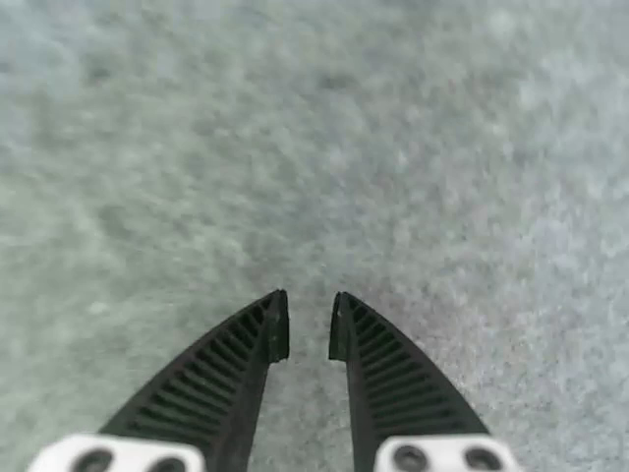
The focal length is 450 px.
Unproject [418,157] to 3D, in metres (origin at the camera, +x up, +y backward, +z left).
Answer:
(0.022, -0.135, -0.033)

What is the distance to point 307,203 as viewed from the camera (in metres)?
0.13

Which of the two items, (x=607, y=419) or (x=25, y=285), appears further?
(x=607, y=419)

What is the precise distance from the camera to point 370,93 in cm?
13.1

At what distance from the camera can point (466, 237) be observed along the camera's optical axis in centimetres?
13.8

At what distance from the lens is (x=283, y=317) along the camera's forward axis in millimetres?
116

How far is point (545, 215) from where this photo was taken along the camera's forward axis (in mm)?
140

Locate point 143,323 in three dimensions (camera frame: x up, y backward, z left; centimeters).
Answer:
(-2.7, -13.1, 4.9)

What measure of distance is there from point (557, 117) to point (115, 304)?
0.14 metres

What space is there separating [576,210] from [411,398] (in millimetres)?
91

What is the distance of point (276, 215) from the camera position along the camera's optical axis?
0.434ft

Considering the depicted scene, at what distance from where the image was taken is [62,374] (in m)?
0.13

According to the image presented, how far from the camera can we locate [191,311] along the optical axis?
0.13 meters

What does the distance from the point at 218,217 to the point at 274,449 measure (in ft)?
0.24

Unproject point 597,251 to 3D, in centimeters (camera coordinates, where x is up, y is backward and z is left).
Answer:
(-0.6, -14.2, -9.1)

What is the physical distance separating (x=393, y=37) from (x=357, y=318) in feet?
0.27

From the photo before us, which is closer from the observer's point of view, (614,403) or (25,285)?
(25,285)

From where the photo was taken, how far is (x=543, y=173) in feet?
0.45

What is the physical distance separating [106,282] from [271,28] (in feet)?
0.28

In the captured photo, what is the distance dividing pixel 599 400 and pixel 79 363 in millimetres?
164
